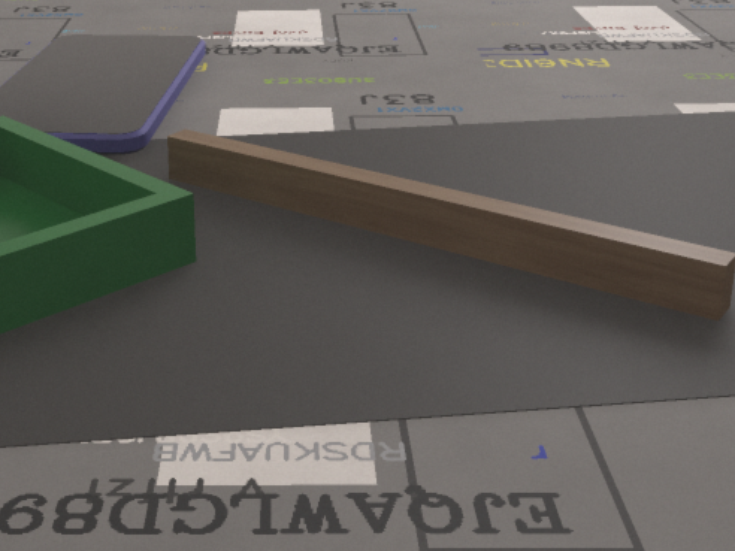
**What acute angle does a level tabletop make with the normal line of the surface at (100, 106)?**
Approx. 90 degrees.

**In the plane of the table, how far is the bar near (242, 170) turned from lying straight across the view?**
Approx. 32 degrees.

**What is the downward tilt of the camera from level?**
Approx. 25 degrees.

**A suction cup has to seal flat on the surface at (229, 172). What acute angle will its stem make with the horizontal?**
Approx. 0 degrees.

